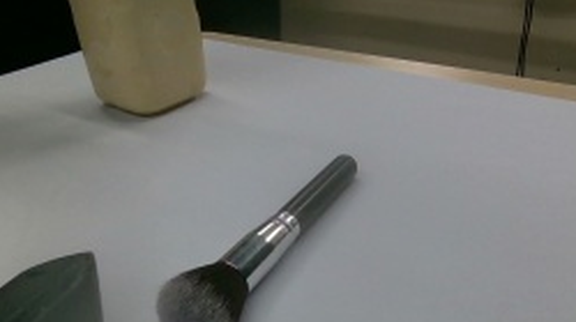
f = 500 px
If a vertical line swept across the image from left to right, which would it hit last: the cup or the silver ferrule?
The silver ferrule

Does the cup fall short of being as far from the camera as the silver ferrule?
No

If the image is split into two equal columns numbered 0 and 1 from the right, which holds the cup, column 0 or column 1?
Column 1

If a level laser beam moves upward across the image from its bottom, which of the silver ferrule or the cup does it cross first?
The silver ferrule

